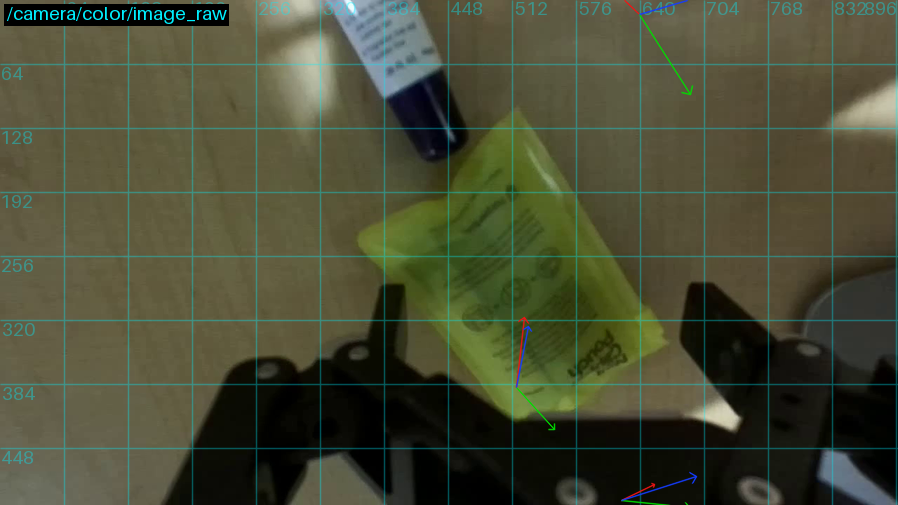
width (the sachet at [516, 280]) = 0.082m
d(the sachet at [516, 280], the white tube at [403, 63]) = 0.071m
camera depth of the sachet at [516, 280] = 0.160m
